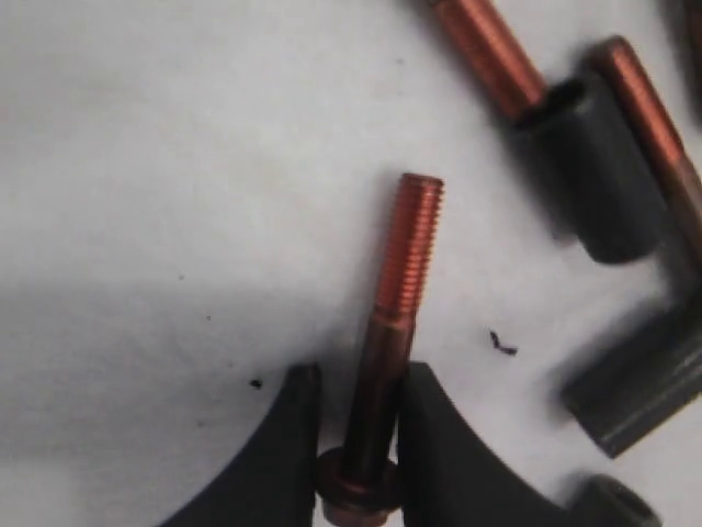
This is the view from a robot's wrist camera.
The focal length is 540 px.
Which of the two, the spot at pixel 32,305 or the spot at pixel 465,408, is further from the camera?
the spot at pixel 465,408
Find the depth of the nearby sleeve near 598,177.
98 millimetres
Find the depth of the spot at pixel 15,245.
100 millimetres
How long would a straight line from the spot at pixel 64,25 to the nearby sleeve near 598,177 be?
97 millimetres
How much is the distance from the spot at pixel 15,245 to the spot at pixel 58,97?
29 millimetres
Depth of the spot at pixel 581,32 from the viewer?
106 millimetres
What is the distance between the camera and the spot at pixel 64,25?
92 millimetres
